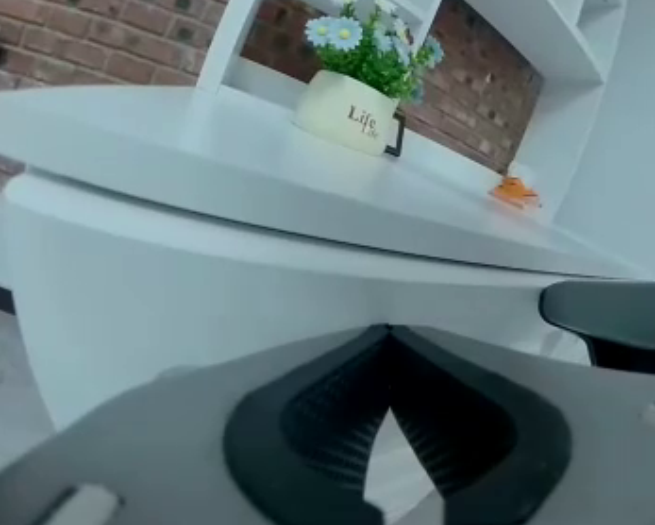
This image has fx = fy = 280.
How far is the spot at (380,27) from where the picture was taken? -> 237 millimetres
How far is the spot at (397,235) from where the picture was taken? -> 112 millimetres
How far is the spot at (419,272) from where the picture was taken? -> 117 millimetres
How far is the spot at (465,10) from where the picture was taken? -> 584 millimetres
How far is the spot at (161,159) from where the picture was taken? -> 67 millimetres
